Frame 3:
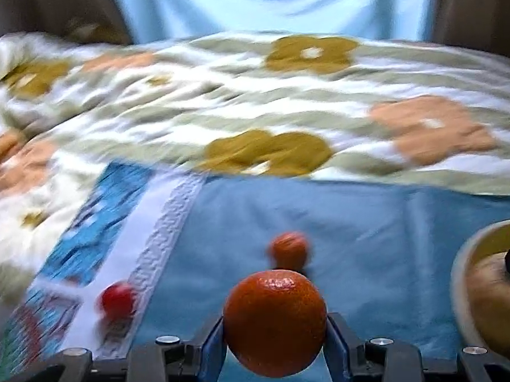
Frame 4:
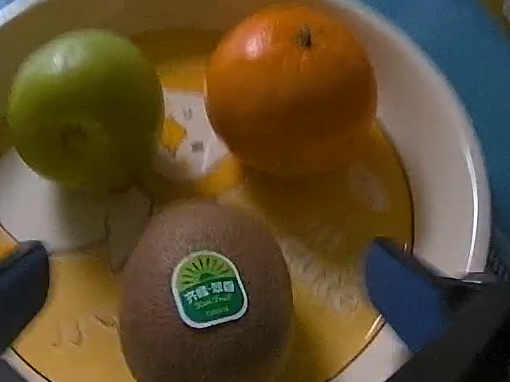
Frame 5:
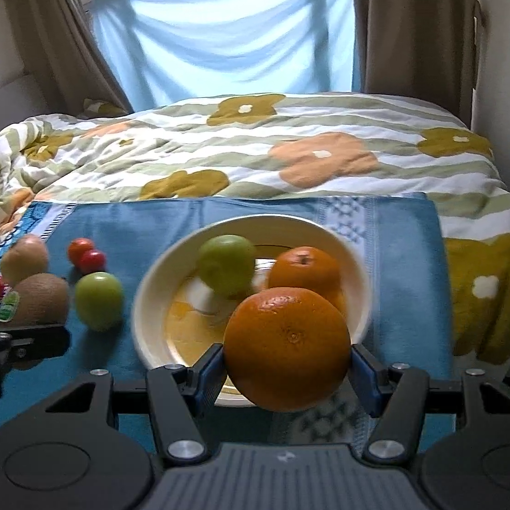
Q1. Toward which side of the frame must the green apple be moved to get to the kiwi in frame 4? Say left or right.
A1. Right

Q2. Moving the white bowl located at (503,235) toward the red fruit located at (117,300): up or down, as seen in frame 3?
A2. Down

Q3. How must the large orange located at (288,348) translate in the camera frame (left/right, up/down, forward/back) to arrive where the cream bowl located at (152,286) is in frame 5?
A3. 12.1 cm to the left, 1.2 cm up and 17.7 cm forward

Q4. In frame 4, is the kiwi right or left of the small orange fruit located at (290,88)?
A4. Left

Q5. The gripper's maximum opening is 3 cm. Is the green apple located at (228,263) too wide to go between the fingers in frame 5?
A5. Yes

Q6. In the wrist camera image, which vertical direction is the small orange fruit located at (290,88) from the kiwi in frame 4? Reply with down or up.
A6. Up

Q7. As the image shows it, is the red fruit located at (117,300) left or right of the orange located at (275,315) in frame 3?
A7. Left

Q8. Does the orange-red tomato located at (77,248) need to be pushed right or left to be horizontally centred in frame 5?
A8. Right

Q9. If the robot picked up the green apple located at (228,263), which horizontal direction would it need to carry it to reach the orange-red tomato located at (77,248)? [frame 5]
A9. Left

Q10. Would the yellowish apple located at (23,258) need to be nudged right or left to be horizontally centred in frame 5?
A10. Right

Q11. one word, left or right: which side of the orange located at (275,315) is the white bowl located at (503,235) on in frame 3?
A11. Right

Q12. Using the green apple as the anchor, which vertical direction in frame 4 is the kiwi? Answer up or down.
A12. Down

